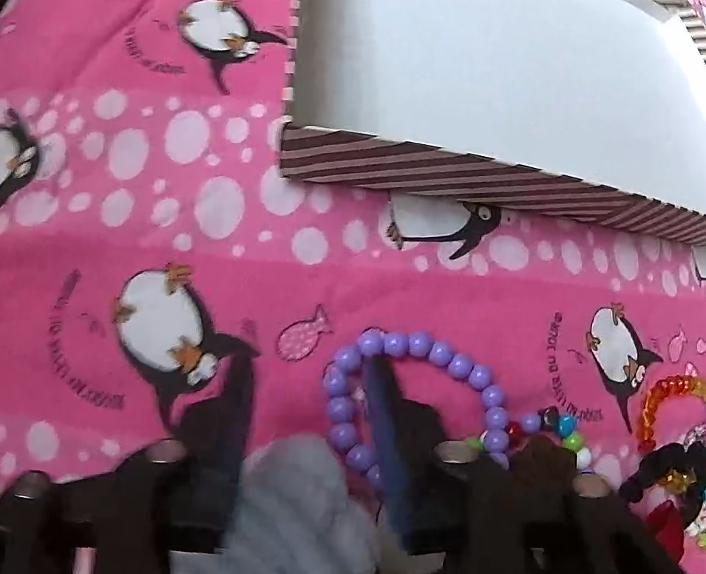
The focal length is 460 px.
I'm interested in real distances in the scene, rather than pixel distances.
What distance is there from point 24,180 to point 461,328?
0.18m

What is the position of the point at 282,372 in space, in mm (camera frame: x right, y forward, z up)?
(-24, 153, -29)

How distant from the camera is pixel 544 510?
2.76 inches

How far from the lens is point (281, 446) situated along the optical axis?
117mm

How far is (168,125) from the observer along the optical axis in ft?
0.54

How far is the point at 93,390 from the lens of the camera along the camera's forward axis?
13.5cm

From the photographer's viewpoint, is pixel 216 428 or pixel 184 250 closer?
pixel 216 428

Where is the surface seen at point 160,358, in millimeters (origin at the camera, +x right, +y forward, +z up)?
(-64, 144, -25)

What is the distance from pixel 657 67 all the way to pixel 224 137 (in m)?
0.32

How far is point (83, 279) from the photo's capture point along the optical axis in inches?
5.63

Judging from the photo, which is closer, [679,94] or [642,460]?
[642,460]

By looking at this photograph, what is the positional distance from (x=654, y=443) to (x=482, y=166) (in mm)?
156

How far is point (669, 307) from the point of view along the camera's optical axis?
0.20 metres

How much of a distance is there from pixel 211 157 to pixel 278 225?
1.52 inches

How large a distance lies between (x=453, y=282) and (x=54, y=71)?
19.6cm

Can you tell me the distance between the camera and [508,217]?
0.619 ft

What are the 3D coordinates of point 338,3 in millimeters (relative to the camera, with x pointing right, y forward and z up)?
(-4, 199, 143)

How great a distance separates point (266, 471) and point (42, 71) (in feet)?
0.62

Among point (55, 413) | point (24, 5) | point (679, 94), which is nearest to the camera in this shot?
point (55, 413)

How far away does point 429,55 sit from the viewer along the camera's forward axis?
0.20m

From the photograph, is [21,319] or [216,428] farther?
[21,319]

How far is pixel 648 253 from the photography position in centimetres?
20.6

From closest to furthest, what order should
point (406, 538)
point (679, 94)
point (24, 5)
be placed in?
point (406, 538) < point (24, 5) < point (679, 94)
